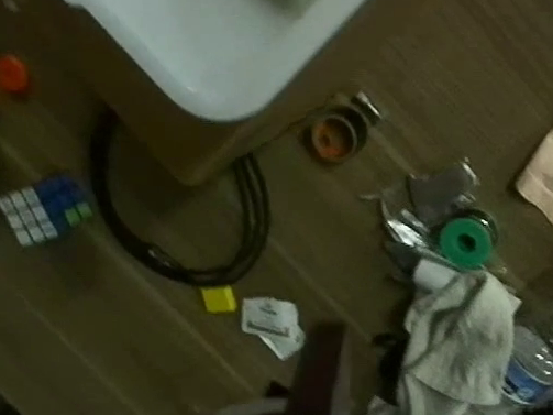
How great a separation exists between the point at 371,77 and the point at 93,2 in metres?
0.379

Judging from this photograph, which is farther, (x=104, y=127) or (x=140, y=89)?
(x=104, y=127)

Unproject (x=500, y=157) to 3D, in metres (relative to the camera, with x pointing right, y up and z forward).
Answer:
(0.202, 0.045, 0.709)

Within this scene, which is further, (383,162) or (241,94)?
(383,162)

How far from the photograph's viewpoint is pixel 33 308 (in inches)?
41.58

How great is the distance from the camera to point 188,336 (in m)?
0.961

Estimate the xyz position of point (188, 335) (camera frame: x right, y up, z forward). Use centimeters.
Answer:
(-9.9, -14.9, 96.1)

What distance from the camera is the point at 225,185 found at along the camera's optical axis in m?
0.858

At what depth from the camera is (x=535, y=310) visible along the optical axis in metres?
0.734

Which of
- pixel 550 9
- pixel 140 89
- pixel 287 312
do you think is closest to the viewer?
pixel 140 89

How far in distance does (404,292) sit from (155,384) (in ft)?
1.195

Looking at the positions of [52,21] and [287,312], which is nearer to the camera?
[52,21]

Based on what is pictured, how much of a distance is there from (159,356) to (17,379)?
0.771ft

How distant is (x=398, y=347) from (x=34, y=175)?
1.499 ft

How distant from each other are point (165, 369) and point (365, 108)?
1.427 feet

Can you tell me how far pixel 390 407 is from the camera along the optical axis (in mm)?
855

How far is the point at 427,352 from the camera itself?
29.75 inches

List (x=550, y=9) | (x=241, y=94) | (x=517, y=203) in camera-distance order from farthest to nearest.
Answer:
(x=517, y=203) → (x=550, y=9) → (x=241, y=94)

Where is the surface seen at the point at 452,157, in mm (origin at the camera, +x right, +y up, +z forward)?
(162, 46, 731)

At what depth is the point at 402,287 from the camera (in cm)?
80.5

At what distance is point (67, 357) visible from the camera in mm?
1060

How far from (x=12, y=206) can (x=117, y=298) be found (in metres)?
0.156

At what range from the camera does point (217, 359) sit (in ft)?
3.133
